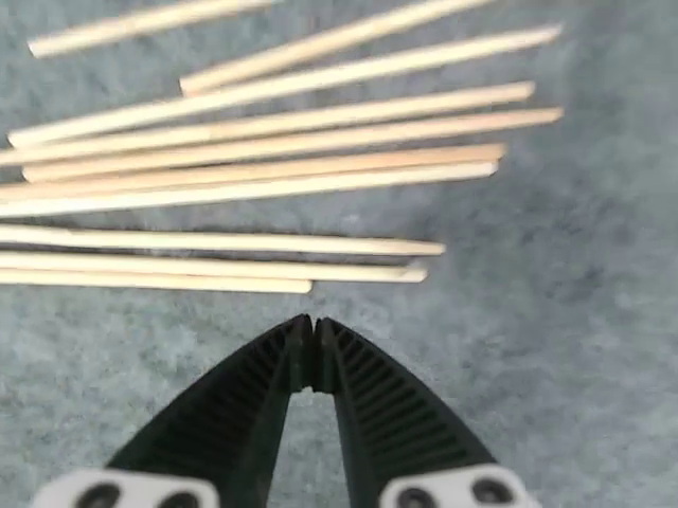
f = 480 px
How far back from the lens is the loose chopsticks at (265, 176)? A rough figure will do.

About 0.19 metres

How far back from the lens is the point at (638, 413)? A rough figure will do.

About 0.23 metres

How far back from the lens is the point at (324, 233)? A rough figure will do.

About 0.20 metres

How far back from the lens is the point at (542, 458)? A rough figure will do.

About 0.23 metres

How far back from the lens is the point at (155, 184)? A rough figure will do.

About 0.19 metres

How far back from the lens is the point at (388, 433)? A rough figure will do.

About 0.09 metres

